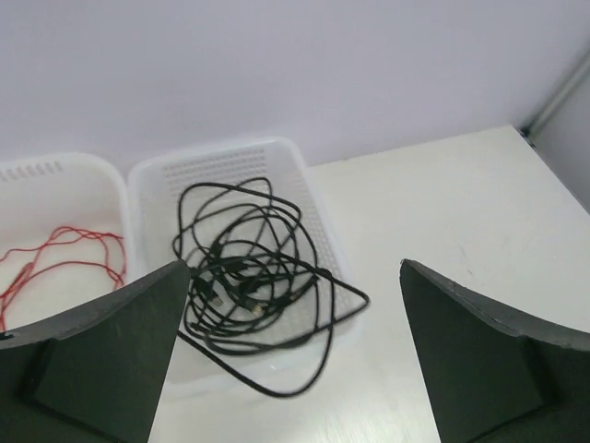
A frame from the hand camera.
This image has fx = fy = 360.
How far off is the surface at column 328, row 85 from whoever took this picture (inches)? 21.5 in.
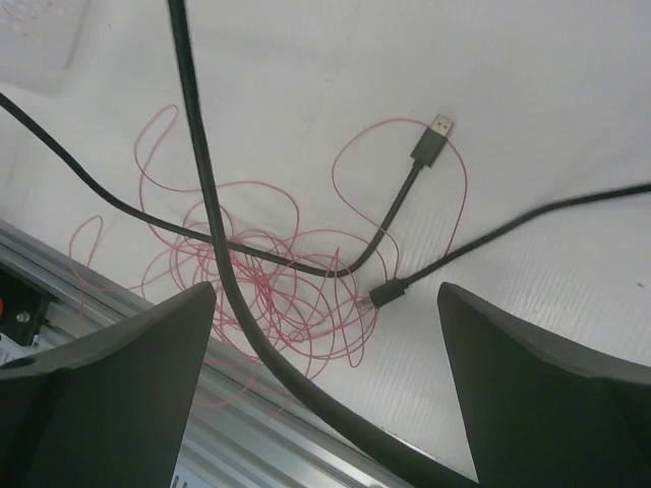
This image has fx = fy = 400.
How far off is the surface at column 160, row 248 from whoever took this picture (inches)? 16.3 in.
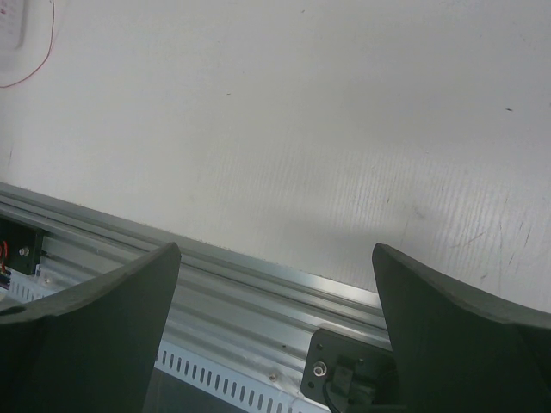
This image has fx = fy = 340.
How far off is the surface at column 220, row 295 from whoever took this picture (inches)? 14.7 in.
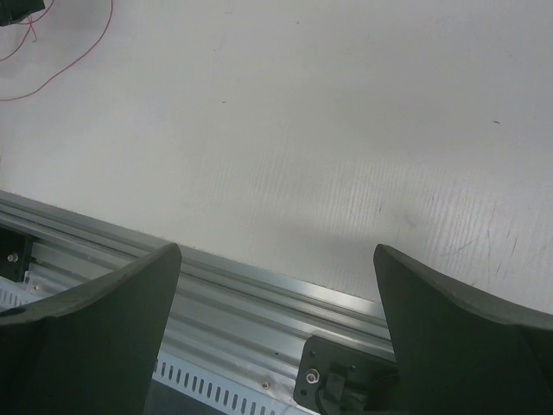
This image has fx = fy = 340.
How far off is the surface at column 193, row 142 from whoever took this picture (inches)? 15.2 in.
